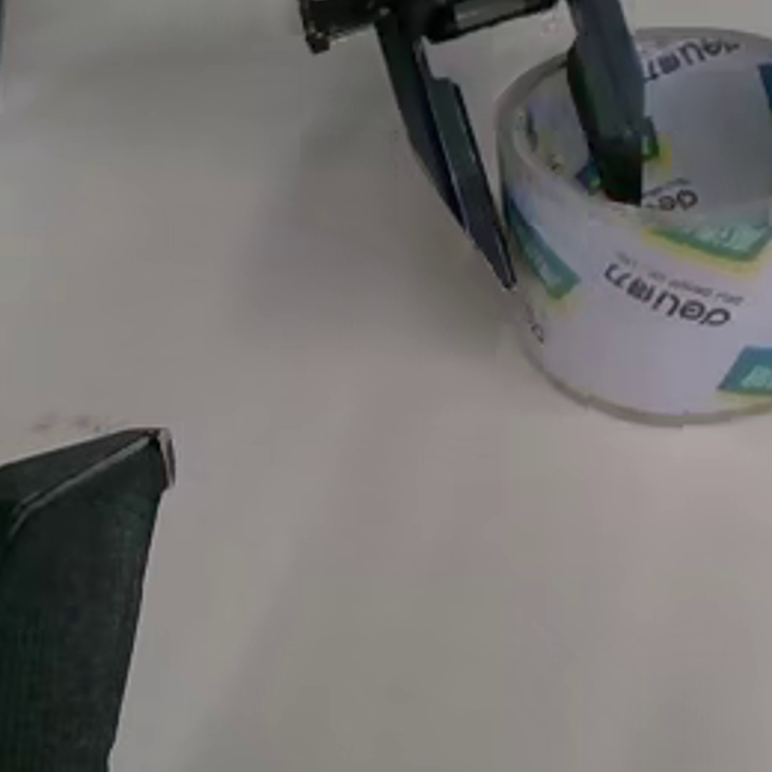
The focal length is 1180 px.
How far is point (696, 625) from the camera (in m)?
0.24
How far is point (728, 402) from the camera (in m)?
0.27
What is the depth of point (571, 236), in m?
0.25
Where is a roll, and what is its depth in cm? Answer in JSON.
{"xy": [687, 265], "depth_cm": 24.6}
